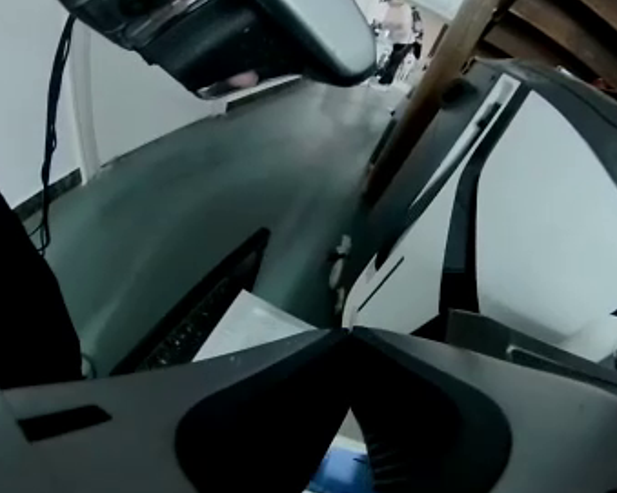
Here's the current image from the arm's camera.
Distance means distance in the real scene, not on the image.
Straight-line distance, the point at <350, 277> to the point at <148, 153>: 1.34 meters.
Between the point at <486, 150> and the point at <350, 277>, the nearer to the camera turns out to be the point at <486, 150>.
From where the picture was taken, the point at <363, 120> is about 2.52 meters away.
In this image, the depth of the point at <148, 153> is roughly 1.45 meters.
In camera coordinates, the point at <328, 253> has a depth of 1.38 meters.
